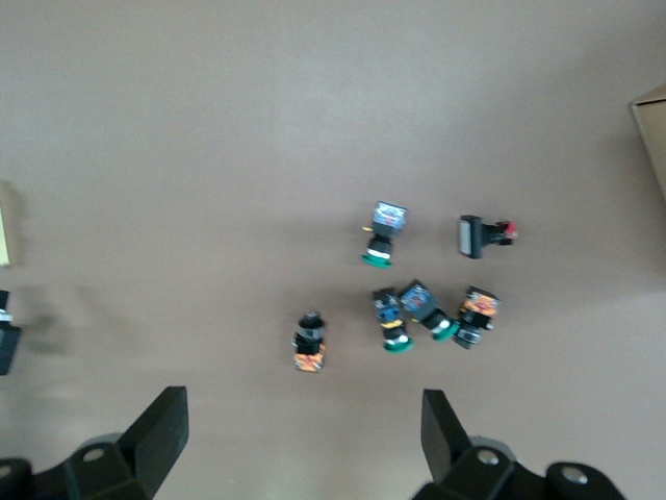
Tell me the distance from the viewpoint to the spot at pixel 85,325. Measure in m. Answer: about 0.581 m
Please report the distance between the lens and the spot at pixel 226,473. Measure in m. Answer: about 0.621 m
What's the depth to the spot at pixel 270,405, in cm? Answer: about 58.8 cm
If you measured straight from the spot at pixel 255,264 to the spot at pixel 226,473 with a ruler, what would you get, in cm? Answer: about 34.3 cm
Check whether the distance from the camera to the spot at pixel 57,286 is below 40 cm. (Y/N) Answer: N
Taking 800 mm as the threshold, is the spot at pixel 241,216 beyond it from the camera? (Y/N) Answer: N
